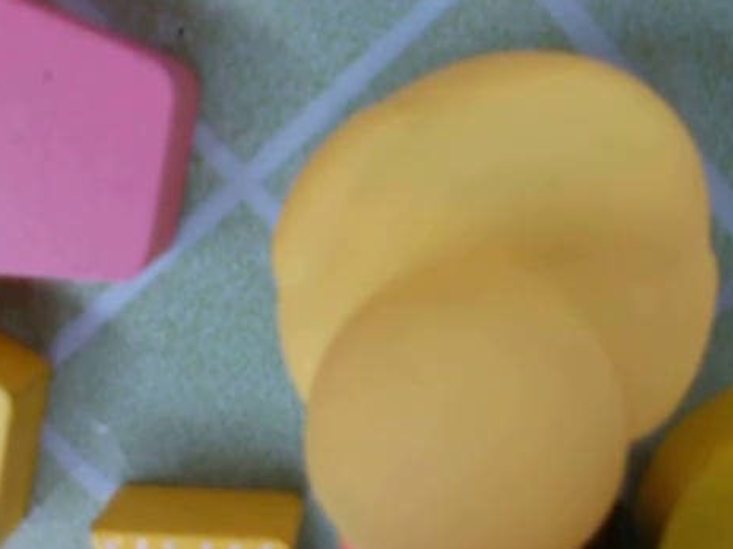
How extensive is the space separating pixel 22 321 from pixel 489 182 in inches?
2.44

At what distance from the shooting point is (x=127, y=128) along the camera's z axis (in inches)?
3.96

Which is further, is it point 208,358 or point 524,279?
point 208,358

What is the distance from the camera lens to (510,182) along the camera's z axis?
0.092 m

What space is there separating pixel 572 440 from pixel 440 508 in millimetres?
13

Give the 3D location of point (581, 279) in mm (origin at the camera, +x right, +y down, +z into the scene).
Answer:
(20, 0, 90)

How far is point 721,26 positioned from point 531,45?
0.021 meters

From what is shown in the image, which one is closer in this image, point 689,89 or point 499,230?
point 499,230

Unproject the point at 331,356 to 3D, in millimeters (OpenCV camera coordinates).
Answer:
(-3, 7, 86)

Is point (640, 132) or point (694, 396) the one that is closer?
point (640, 132)

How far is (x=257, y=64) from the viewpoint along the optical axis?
0.111 meters

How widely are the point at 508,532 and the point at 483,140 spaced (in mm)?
37

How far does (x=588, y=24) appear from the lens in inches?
4.31

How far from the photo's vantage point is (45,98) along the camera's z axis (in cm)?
10.0

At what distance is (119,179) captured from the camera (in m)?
0.102

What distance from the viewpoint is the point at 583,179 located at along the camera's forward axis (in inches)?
3.65

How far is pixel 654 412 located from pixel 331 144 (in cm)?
4.3

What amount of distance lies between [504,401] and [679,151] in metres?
0.033

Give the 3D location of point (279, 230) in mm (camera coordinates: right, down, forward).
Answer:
(-10, -5, 105)

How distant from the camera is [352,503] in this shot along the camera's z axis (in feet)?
0.279

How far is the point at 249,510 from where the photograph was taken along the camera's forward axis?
0.118 m
